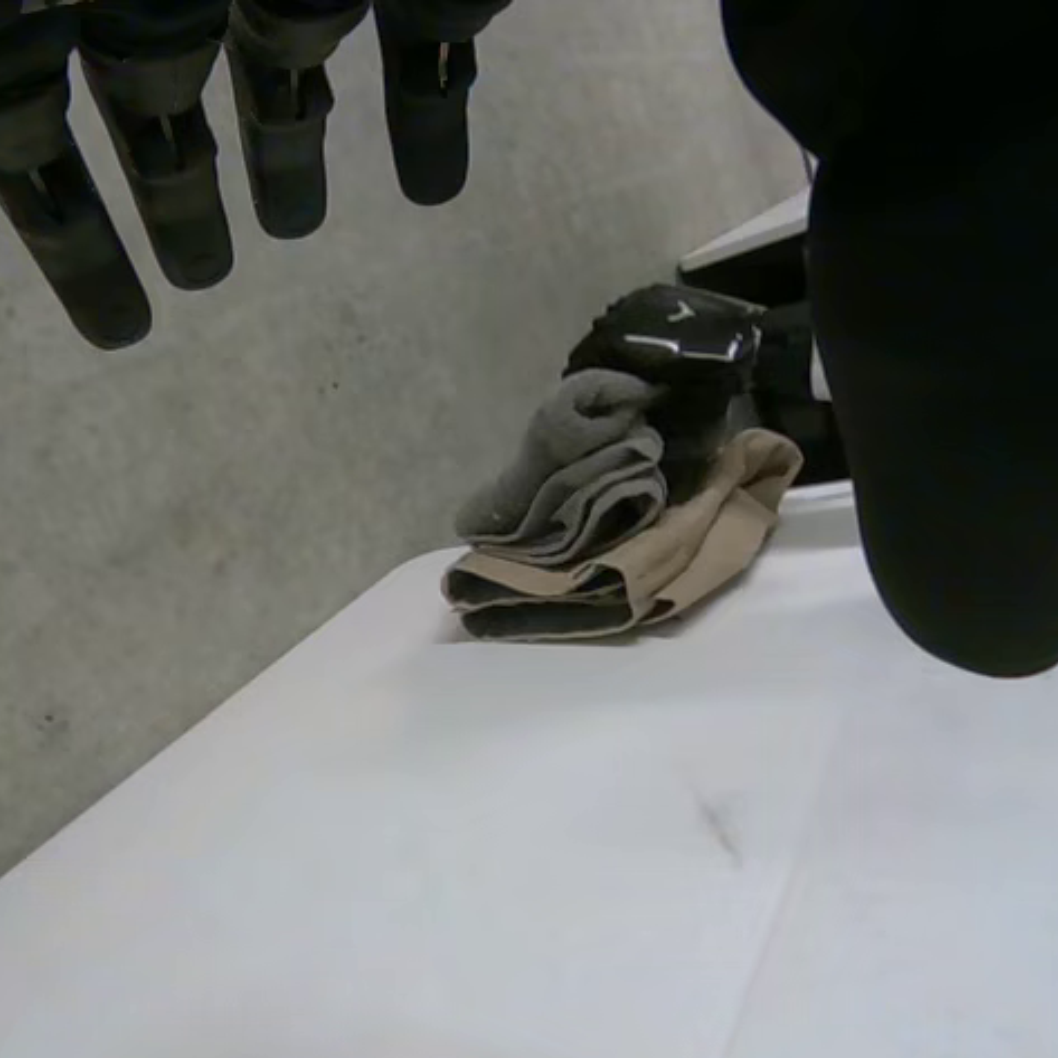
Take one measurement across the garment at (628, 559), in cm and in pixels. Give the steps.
Physical size ~ 25.6 cm
Endpoints: (470, 630), (785, 490)
Size in pixels = sqrt((785 - 470)**2 + (630 - 490)**2) = 345 px
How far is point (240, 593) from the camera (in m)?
0.823
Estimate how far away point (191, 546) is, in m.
0.788
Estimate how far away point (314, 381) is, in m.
0.929
